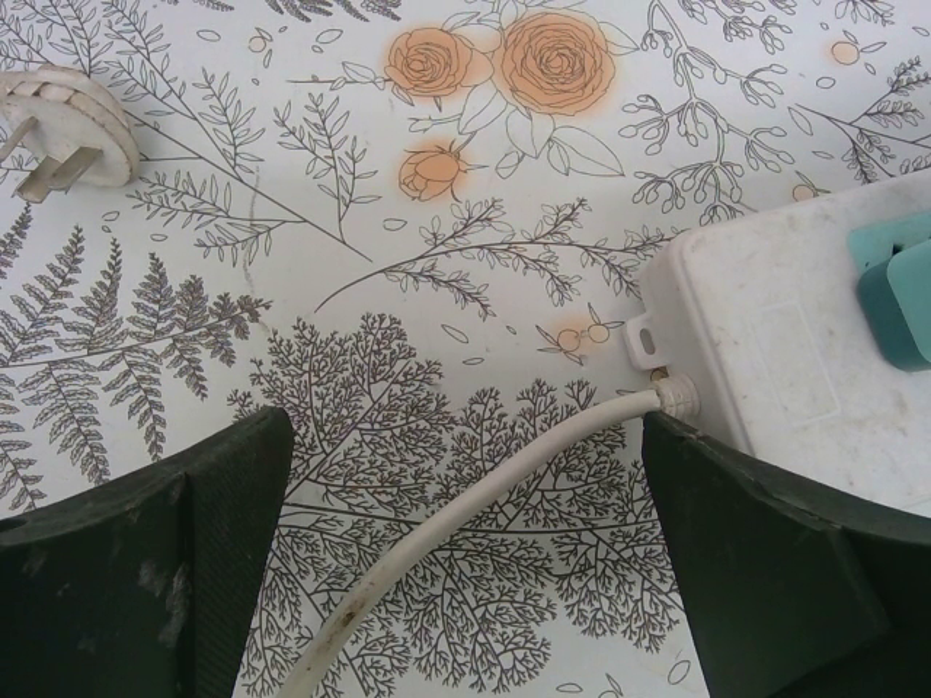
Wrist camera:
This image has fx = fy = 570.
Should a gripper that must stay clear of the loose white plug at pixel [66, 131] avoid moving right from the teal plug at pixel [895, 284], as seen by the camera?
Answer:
no
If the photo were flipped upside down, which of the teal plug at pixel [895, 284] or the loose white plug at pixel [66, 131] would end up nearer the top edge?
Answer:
the teal plug
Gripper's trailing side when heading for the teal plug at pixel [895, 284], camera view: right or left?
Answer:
left
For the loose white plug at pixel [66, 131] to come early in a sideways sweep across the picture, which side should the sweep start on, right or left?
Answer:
left
